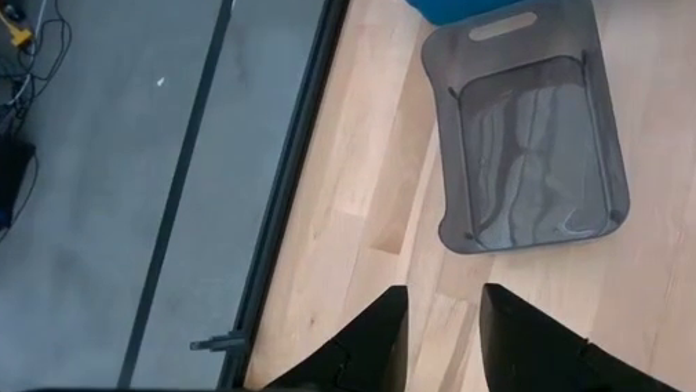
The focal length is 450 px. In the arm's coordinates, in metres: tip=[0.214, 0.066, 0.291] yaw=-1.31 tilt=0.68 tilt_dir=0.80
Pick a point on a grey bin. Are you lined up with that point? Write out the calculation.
Grey bin: pixel (529, 145)
Where the gripper would land if lowered straight down: (552, 324)
Gap right in the picture ≈ -0.008 m
Gap up in the picture ≈ 0.164 m
Picture right, in the arm's axes = (cos(yaw), sin(yaw)) = (cos(-1.31), sin(-1.31)) = (0.258, -0.966)
Picture up, in the arm's axes = (-sin(yaw), cos(yaw)) = (0.966, 0.258)
Move = gap right * picture right + gap up * picture up = -0.008 * (0.258, -0.966) + 0.164 * (0.966, 0.258) = (0.156, 0.050) m
New position = tip + move = (0.214, 0.066) + (0.156, 0.050) = (0.370, 0.116) m
Length of the move = sqrt(0.156^2 + 0.050^2) = 0.164 m
Lined up (within 0.02 m)? 0.164 >= 0.02, so no
